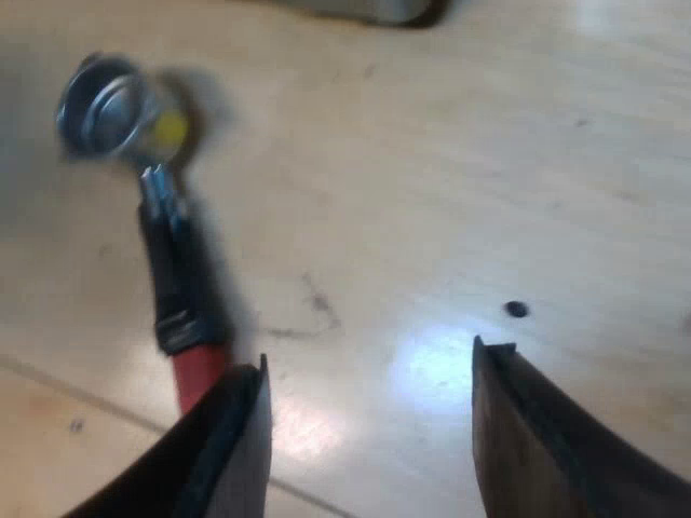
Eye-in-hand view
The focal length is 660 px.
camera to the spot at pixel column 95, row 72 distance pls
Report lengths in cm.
34.4 cm
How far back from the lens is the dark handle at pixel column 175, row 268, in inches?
13.0 in
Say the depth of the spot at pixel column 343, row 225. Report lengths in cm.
32.5 cm
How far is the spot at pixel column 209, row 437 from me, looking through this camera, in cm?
9.0 cm
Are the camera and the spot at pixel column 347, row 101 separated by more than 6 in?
Yes
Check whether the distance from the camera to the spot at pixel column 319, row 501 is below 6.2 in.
No
